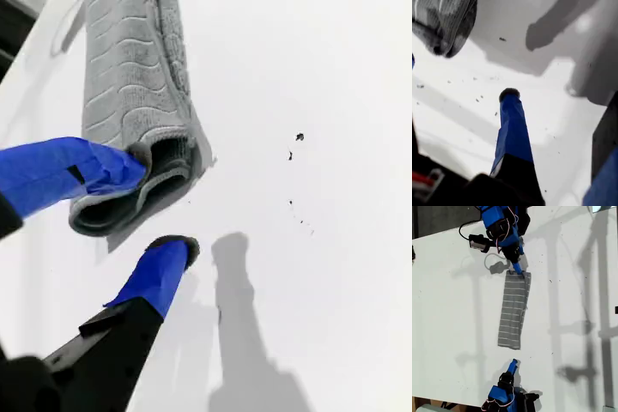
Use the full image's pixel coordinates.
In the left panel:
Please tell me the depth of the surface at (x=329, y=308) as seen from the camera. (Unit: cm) 11.9cm
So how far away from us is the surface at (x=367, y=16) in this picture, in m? 0.143m
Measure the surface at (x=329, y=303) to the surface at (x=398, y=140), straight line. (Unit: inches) 2.2in
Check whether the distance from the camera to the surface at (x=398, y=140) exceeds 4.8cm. Yes
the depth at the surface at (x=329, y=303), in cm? 12.0cm
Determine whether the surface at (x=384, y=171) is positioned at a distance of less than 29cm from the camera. Yes
